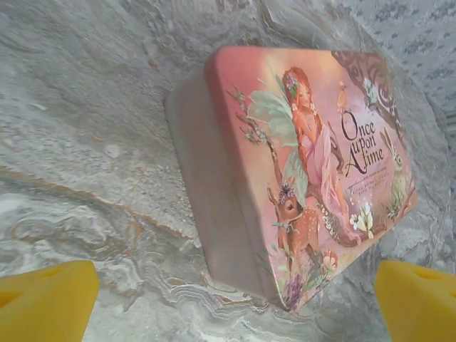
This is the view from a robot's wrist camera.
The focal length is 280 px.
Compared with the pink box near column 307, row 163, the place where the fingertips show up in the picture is lower.
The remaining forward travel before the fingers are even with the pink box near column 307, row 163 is 0.121 m.
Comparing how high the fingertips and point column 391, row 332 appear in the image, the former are higher.
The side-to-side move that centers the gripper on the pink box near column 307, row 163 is 0.054 m right.
